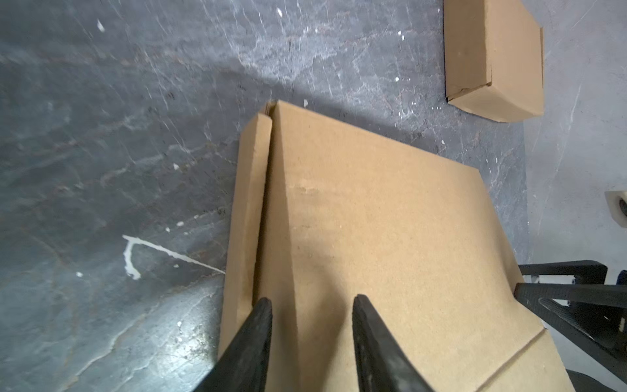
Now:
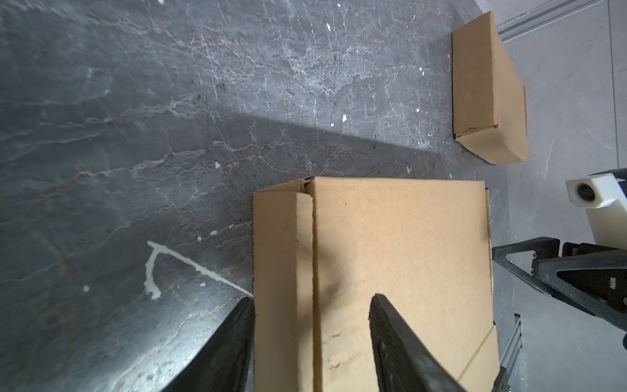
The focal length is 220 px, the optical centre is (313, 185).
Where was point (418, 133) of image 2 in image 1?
[398, 104]
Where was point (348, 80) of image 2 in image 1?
[307, 64]
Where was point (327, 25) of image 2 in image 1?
[278, 11]
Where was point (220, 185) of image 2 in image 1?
[181, 183]
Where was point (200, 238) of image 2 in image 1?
[168, 229]
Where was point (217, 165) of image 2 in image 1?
[175, 166]
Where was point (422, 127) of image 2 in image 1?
[403, 96]
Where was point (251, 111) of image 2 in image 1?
[203, 113]
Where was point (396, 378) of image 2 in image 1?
on the gripper
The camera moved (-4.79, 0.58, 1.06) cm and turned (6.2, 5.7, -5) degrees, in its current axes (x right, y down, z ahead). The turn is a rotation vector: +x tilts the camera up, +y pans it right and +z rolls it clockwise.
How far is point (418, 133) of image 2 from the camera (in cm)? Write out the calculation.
Match in image 1: (398, 104)
Lens distortion: small
Without the rotation = (398, 104) rotated by (-6.2, -5.7, 5) degrees = (377, 138)
Shift in x = 377 - 418 = -41 px
Pixels from centre = 377 - 313 = 64 px
Depth = (focal length * move right - pixels from centre * move ahead) / shift = (220 * (-4.79) - 64 * 1.06) / (-41) = (-1053.8 - 67.84) / (-41) = -1121.64 / (-41) = 27.4 cm
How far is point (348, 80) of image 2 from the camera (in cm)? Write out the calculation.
Match in image 1: (307, 64)
Lens distortion: small, but non-square pixels can throw off triangulation
Estimated depth ≈ 19.2 cm
